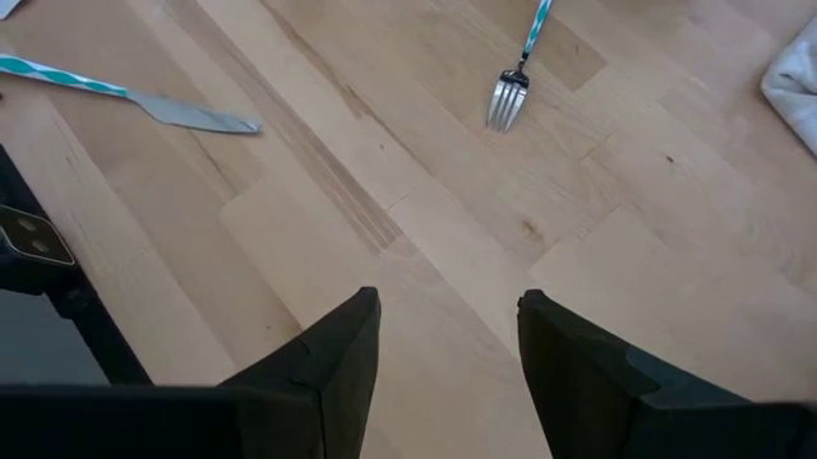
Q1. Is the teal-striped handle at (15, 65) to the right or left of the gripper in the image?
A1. left

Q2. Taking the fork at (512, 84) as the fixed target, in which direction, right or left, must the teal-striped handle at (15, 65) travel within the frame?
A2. right

